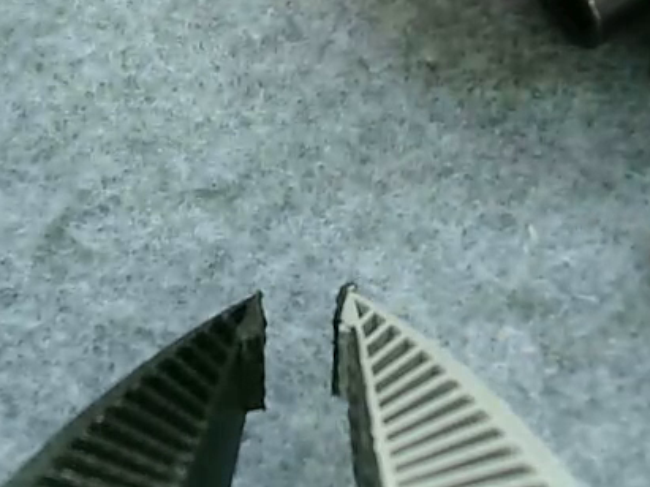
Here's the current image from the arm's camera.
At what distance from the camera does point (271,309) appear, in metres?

0.139 metres

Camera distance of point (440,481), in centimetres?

8.6 centimetres

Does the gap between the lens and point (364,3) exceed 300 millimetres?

No

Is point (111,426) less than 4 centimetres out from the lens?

No

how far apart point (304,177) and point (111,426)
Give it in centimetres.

6.2 centimetres

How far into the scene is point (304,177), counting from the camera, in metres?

0.139 metres

